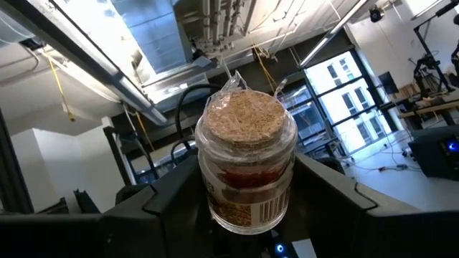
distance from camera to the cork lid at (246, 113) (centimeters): 8
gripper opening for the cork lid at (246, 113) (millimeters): 28
